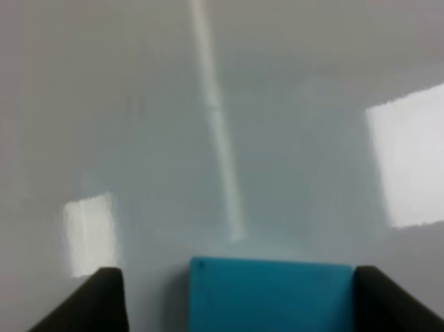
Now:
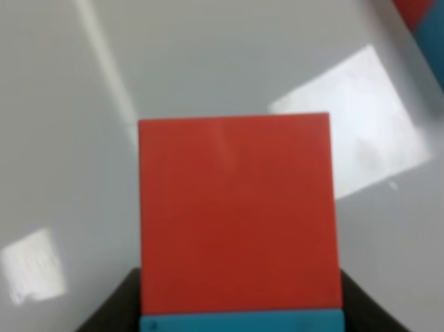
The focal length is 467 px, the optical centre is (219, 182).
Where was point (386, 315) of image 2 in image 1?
on the gripper
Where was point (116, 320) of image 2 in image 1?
on the gripper
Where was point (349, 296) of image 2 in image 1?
on the gripper
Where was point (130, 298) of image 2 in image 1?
on the gripper
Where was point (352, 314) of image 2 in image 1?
on the gripper
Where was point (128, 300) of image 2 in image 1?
on the gripper
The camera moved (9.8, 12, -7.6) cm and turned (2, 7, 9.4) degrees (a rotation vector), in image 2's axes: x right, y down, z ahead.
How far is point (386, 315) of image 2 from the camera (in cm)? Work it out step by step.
In image 1: it moves with the camera, so can't triangulate
Estimated depth ≈ 9.2 cm
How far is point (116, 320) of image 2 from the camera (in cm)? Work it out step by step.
In image 1: it moves with the camera, so can't triangulate
Estimated depth ≈ 10.0 cm
